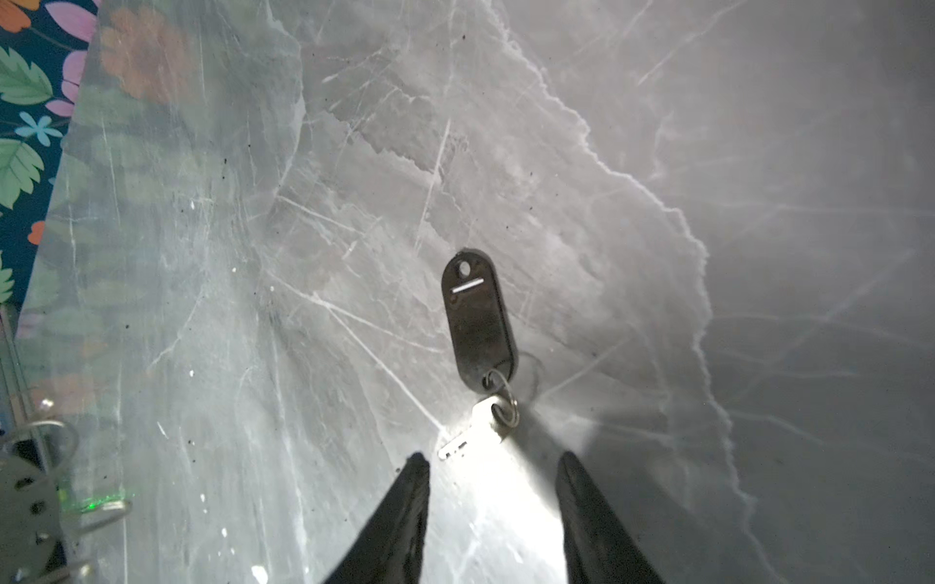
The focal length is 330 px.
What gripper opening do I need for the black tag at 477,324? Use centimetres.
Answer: The black tag at 477,324 is roughly 2.3 cm across.
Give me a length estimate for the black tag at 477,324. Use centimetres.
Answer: In real life, the black tag at 477,324 is about 5.0 cm long.
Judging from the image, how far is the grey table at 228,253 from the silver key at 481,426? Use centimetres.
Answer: In the real scene, the grey table at 228,253 and the silver key at 481,426 are separated by 18.7 cm, point to point.
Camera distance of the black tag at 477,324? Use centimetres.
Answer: Seen from the camera, the black tag at 477,324 lies at a depth of 11.9 cm.
